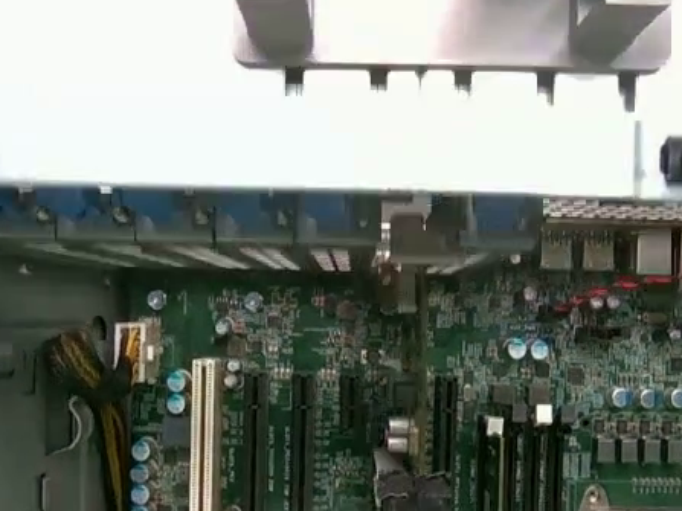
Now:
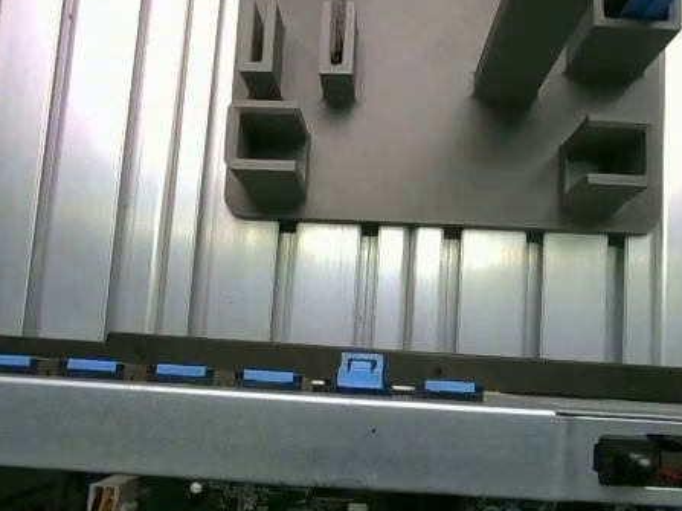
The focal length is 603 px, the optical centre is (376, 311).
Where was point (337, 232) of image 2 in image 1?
[346, 78]
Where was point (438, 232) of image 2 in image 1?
[449, 75]
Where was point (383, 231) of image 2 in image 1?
[393, 75]
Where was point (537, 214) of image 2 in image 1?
[548, 52]
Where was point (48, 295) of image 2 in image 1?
hidden
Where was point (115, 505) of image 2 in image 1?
[142, 344]
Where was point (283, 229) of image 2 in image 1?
[289, 77]
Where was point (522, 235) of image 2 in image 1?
[533, 76]
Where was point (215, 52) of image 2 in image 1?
out of view
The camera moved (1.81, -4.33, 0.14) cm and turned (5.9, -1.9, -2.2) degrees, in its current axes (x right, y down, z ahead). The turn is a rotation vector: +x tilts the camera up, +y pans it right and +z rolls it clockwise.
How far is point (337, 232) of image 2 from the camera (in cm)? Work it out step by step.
In image 1: (346, 78)
Lens distortion: small
Corrected for the turn = (346, 78) rotated by (-5.9, 1.9, 2.2) degrees = (374, 146)
Shift in y = 146 - 232 = -86 px
Pixels from centre = 146 - 311 = -165 px
Depth = (focal length * move down - pixels from centre * move ahead) / shift = (603 * (-4.33) - (-165) * 0.14) / (-86) = (-2610.99 - (-23.1)) / (-86) = -2587.89 / (-86) = 30.1 cm
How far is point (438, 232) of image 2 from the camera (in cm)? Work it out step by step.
In image 1: (449, 75)
Lens distortion: small
Corrected for the turn = (449, 75) rotated by (-5.9, 1.9, 2.2) degrees = (474, 146)
Shift in y = 146 - 232 = -86 px
Pixels from centre = 146 - 311 = -165 px
Depth = (focal length * move down - pixels from centre * move ahead) / shift = (603 * (-4.33) - (-165) * 0.14) / (-86) = (-2610.99 - (-23.1)) / (-86) = -2587.89 / (-86) = 30.1 cm
